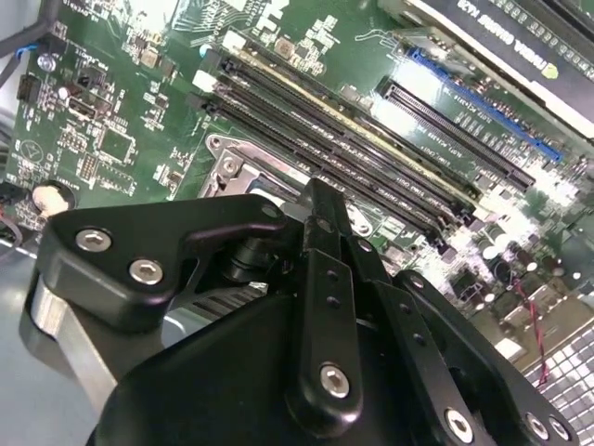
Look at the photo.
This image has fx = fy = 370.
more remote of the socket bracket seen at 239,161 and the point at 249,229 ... socket bracket seen at 239,161
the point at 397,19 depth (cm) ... 13.8
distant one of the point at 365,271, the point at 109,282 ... point at 365,271
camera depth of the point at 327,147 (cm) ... 18.8
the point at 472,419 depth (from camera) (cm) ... 7.0
